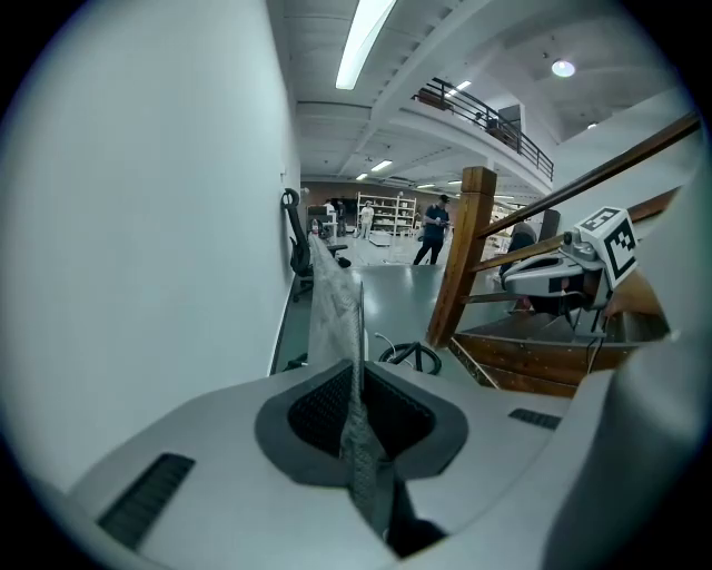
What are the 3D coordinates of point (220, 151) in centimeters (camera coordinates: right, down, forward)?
(-46.2, -44.4, 38.9)

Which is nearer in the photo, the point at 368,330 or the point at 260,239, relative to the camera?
the point at 260,239

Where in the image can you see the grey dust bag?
(332, 307)

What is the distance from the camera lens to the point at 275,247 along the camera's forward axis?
4.083ft

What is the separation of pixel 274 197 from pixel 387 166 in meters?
4.148

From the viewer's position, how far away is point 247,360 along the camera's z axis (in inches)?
24.69

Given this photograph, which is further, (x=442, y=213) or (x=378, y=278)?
(x=442, y=213)

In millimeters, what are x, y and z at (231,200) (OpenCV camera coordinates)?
(-488, -319, 531)

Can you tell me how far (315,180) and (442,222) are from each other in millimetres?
3899

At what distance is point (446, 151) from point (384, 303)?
382.0 cm

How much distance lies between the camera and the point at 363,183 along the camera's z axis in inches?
186.36

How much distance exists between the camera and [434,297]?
2055mm

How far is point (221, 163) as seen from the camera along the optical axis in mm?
414

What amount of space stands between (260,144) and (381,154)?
156.07 inches

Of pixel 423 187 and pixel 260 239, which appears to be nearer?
pixel 260 239

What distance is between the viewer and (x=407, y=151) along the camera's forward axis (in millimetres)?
3395

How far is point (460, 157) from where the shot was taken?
10.074 feet

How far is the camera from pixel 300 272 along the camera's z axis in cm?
156.3
